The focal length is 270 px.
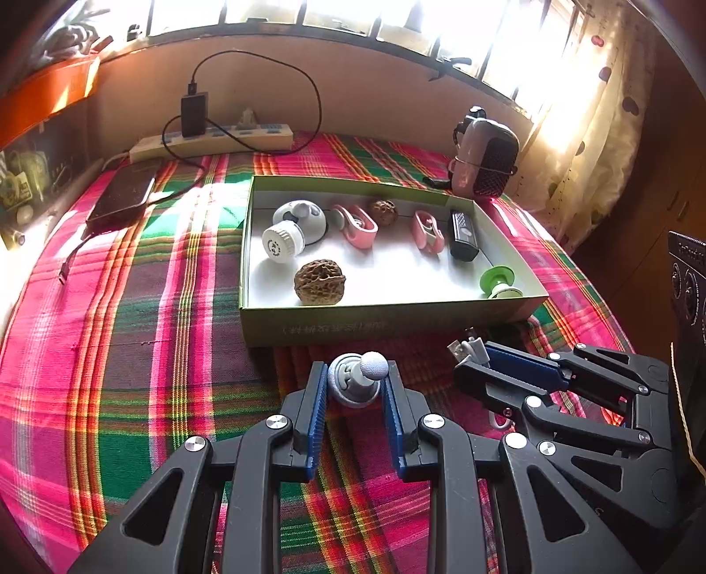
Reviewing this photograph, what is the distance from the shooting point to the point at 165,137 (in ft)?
0.934

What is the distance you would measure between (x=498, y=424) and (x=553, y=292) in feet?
0.708

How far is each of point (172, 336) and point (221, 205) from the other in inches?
5.66

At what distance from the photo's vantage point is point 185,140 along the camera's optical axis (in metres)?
0.285

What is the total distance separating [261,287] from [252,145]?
0.275 meters

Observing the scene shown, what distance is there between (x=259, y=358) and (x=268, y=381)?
1.5cm

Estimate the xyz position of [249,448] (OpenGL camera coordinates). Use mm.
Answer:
(-29, -42, -64)

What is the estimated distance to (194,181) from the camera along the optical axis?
253mm

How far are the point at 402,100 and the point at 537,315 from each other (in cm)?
48.1

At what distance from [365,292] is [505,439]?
0.467 ft

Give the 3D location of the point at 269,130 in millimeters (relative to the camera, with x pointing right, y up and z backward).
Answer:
(-124, 250, -333)

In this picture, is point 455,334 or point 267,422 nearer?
point 267,422

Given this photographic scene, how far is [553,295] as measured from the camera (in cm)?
26.5

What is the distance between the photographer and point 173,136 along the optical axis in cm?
29.0

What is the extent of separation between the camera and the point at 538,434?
8.1 centimetres

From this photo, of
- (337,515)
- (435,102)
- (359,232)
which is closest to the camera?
(337,515)

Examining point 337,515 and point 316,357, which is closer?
point 337,515

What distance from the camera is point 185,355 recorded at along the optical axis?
133 millimetres

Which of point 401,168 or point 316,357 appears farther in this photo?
point 401,168

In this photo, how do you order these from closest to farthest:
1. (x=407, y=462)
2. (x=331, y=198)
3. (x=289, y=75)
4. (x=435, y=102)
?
(x=407, y=462), (x=331, y=198), (x=289, y=75), (x=435, y=102)

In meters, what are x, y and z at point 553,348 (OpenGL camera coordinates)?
(0.189, -0.046, -0.204)

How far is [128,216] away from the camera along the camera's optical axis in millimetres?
185

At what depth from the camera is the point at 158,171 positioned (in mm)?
242
